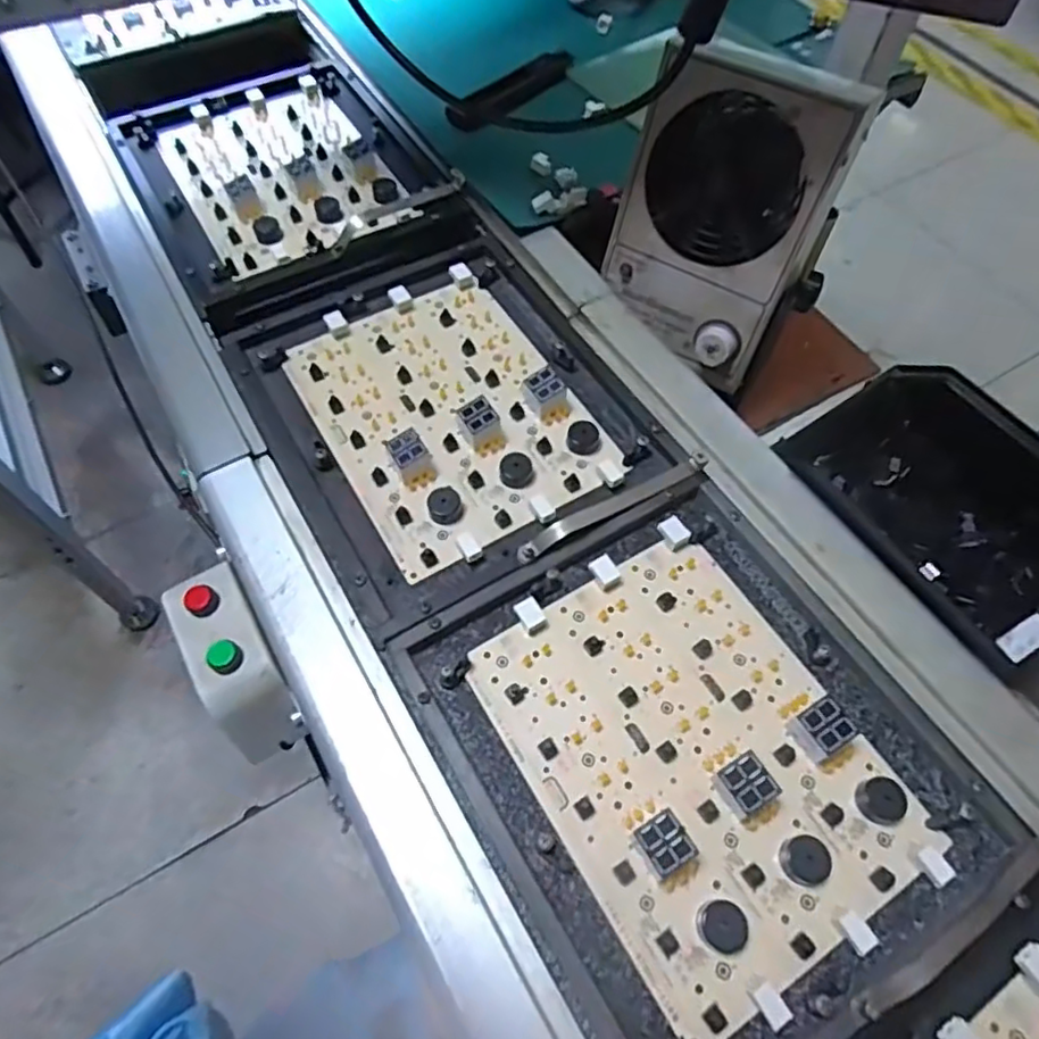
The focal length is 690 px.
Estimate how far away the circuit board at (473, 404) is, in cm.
47.8
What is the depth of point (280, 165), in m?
0.60
